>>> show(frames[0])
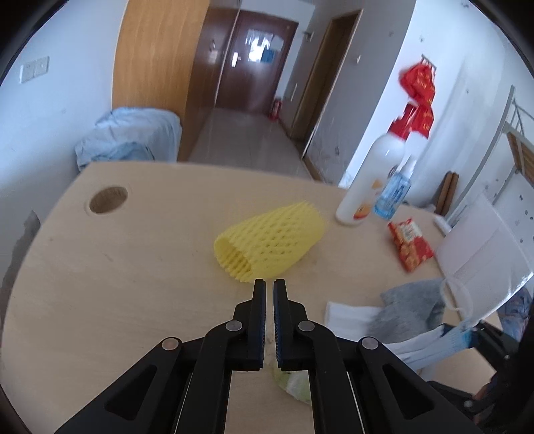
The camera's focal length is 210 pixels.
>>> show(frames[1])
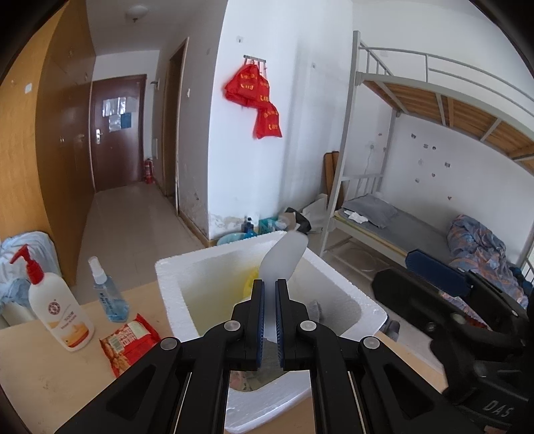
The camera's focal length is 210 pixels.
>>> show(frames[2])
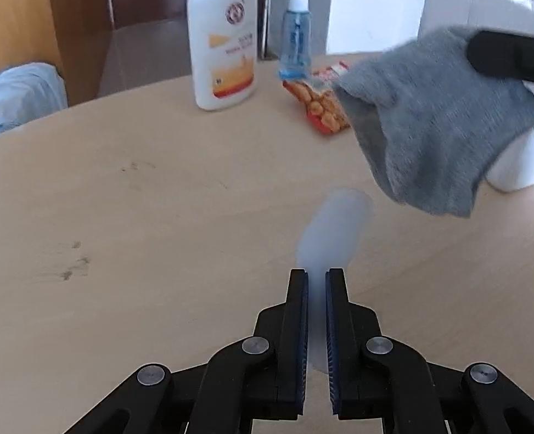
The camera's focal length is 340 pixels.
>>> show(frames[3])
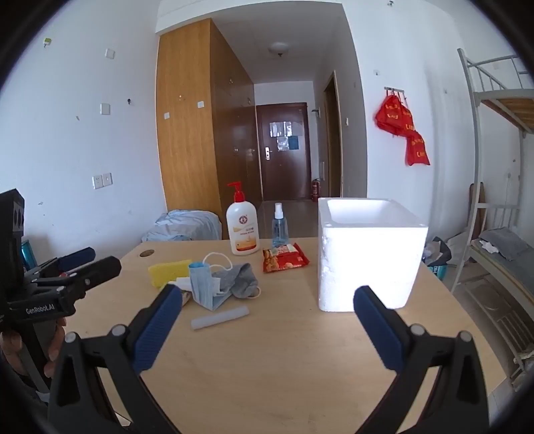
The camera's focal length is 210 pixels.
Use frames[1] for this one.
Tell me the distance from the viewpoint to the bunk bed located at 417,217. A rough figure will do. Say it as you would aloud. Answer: One thousand six hundred ninety-two millimetres.
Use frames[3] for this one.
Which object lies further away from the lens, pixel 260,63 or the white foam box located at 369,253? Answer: Pixel 260,63.
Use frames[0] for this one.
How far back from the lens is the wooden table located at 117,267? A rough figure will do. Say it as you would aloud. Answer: One hundred fifty-four millimetres.
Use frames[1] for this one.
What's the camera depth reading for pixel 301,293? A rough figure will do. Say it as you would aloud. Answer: Two hundred thirty-eight millimetres.
